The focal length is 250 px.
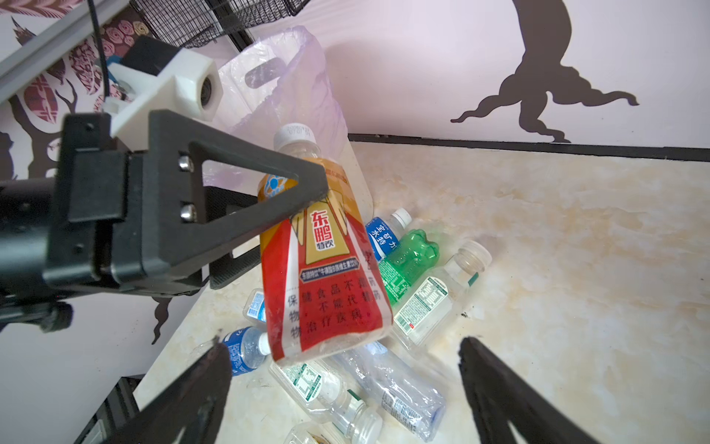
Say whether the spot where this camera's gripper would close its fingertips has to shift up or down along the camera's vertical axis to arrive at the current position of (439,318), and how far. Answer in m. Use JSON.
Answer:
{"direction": "down", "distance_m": 0.074}

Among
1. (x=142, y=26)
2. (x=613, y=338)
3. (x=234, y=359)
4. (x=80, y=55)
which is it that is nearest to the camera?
(x=613, y=338)

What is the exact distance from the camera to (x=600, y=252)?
0.31 metres

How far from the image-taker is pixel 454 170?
476 millimetres

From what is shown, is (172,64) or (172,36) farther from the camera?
(172,36)

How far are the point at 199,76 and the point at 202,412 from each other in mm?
166

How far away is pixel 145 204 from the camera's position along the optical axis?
9.6cm

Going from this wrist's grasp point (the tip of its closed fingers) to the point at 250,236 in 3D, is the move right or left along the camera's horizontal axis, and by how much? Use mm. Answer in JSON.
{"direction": "left", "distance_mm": 43}

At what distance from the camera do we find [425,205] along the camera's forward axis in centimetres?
46.1

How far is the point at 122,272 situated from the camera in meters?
0.09

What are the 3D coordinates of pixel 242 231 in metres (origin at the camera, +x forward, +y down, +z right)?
(0.109, 0.008, -0.045)

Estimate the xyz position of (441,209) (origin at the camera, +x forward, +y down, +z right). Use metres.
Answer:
(0.442, -0.002, 0.172)

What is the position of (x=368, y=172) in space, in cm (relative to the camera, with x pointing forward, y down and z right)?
(57.3, -8.2, 5.4)

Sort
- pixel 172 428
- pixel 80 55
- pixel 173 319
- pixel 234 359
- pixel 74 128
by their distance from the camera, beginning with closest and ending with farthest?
pixel 172 428 < pixel 74 128 < pixel 234 359 < pixel 80 55 < pixel 173 319

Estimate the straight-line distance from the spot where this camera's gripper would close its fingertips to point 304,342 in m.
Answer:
0.02

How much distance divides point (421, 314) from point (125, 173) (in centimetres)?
31.1

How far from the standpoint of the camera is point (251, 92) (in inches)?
18.10

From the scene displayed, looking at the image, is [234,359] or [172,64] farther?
[234,359]

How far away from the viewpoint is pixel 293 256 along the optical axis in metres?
0.12

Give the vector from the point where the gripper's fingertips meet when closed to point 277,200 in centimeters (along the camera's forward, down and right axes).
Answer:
(2.6, -5.5, -3.1)

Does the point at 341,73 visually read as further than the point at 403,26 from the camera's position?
Yes

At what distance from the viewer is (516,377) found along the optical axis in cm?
7.0

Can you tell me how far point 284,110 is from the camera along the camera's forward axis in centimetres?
25.5

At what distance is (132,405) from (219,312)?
22.6 cm

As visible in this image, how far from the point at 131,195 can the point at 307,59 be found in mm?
244

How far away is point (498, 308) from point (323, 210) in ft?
1.05

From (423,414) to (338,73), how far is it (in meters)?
0.59
